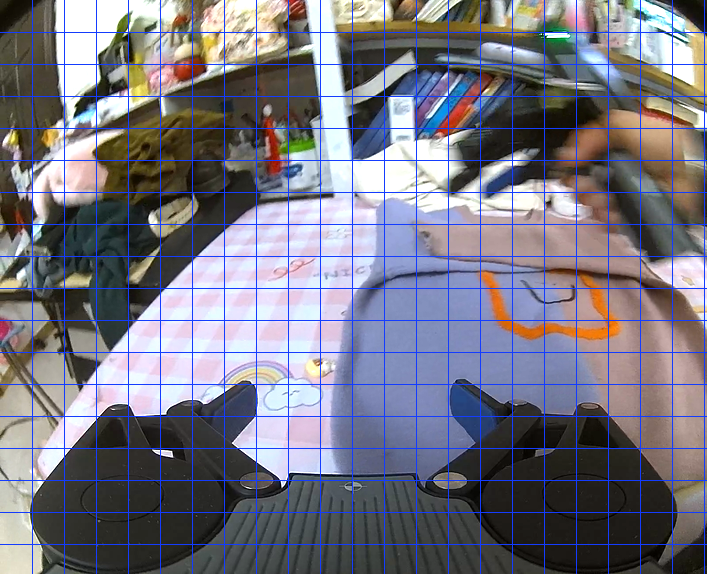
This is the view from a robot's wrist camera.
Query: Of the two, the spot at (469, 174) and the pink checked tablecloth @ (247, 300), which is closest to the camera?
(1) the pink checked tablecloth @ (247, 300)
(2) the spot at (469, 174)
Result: 2
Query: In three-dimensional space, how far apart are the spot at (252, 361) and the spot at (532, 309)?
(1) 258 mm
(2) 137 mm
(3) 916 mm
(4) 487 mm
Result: 1
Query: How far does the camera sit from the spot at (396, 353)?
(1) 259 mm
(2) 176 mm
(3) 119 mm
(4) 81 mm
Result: 1
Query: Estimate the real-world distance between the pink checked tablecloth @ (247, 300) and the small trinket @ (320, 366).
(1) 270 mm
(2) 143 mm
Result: 2
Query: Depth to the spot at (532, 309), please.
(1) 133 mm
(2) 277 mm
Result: 2
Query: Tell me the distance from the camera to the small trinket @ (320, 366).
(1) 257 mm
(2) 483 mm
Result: 1
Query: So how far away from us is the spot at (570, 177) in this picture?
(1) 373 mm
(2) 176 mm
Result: 2
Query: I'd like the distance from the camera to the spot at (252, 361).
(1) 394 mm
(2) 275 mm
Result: 2
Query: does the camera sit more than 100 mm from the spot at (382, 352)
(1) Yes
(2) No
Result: 1
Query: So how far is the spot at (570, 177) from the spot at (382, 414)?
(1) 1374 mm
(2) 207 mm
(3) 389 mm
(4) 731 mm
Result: 2
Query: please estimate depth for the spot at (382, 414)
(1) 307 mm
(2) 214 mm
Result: 2
